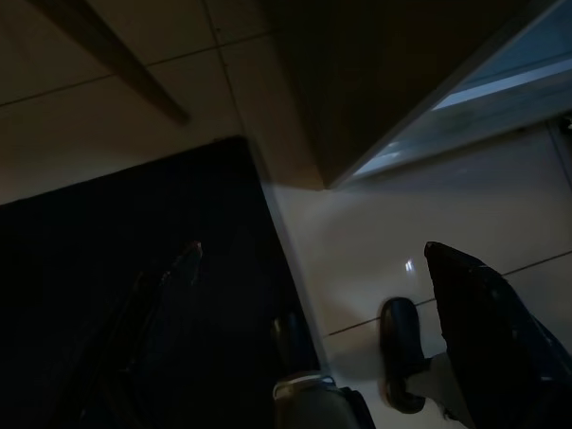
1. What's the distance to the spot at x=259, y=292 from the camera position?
approximately 67 cm
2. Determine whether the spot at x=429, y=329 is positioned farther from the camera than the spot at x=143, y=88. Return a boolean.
true
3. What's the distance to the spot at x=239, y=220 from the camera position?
approximately 68 cm
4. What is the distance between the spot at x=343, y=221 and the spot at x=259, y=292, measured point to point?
approximately 20 cm
